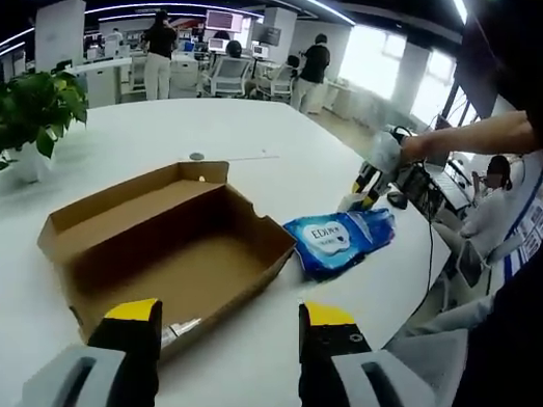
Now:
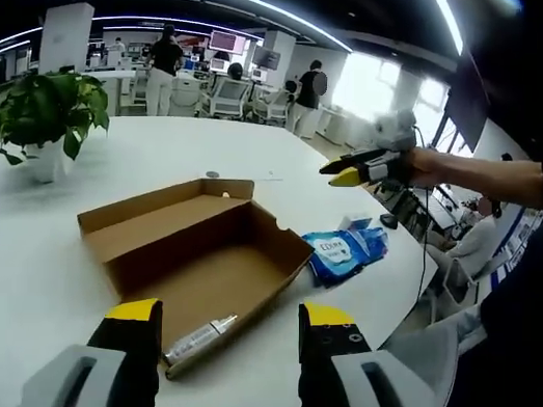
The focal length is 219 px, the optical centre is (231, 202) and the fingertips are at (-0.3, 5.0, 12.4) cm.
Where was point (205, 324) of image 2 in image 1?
[180, 320]
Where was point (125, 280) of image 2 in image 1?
[93, 278]
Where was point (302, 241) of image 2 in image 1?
[282, 230]
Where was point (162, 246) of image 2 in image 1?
[130, 239]
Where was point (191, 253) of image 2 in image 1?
[163, 245]
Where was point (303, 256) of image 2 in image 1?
[285, 247]
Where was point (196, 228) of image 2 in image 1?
[165, 218]
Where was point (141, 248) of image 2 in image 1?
[106, 242]
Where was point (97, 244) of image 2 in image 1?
[67, 241]
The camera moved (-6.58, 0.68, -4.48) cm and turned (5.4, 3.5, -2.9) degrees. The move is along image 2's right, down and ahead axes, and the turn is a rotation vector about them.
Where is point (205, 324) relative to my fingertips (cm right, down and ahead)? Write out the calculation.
Match in image 1: (180, 320)
Lens distortion: too large to triangulate
Depth by eye ≈ 28.4 cm
Right of the camera ≈ -3.8 cm
Down from the camera ≈ 17.9 cm
Offset = (right, down, depth) - fingertips = (-3.8, 17.9, 28.4) - (-0.3, 5.0, 12.4) = (-3.5, 12.9, 16.0) cm
Between the fingers? no
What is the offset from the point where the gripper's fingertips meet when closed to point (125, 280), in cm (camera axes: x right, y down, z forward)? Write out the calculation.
Match in image 1: (93, 278)
Lens distortion: too large to triangulate
Depth by eye ≈ 27.7 cm
Right of the camera ≈ -15.4 cm
Down from the camera ≈ 11.3 cm
Offset = (right, down, depth) - fingertips = (-15.4, 11.3, 27.7) - (-0.3, 5.0, 12.4) = (-15.1, 6.3, 15.3) cm
Between the fingers? no
